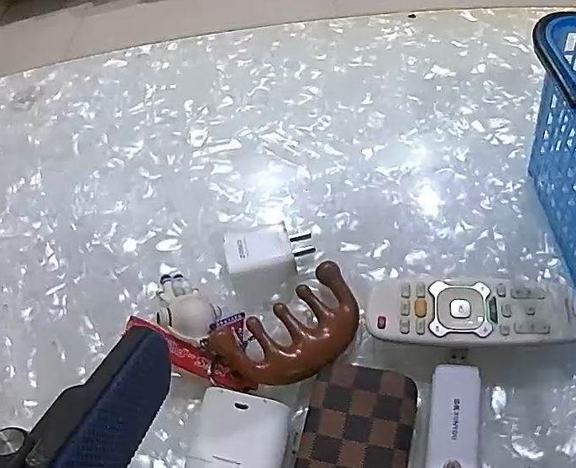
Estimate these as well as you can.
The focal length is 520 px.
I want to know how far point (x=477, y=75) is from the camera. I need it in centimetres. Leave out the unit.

48.4

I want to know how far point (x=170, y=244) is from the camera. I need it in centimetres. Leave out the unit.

40.5

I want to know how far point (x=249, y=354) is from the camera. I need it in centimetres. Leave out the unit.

32.4

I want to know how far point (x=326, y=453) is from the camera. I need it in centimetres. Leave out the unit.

28.2

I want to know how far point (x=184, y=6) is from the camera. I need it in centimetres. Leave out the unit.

147.4

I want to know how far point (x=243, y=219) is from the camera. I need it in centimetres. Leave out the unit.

41.2

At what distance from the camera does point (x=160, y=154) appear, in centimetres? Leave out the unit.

46.3

